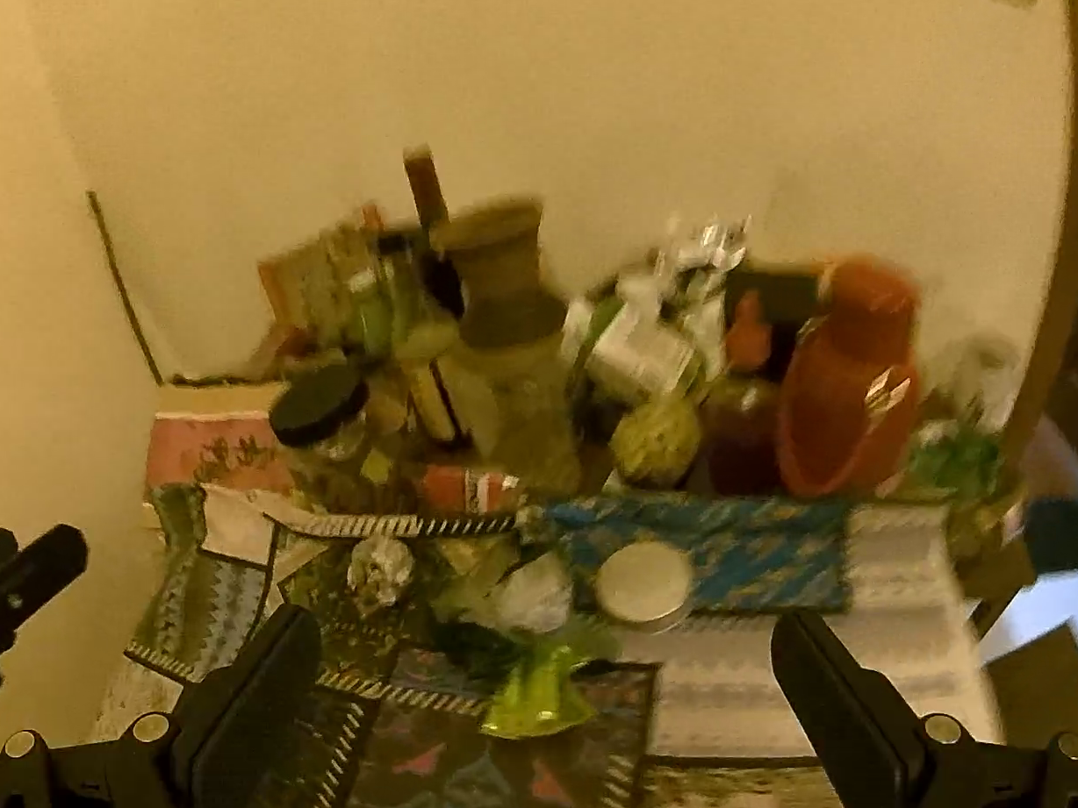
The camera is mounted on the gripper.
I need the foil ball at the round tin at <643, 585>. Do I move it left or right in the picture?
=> right
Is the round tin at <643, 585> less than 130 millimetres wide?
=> Yes.
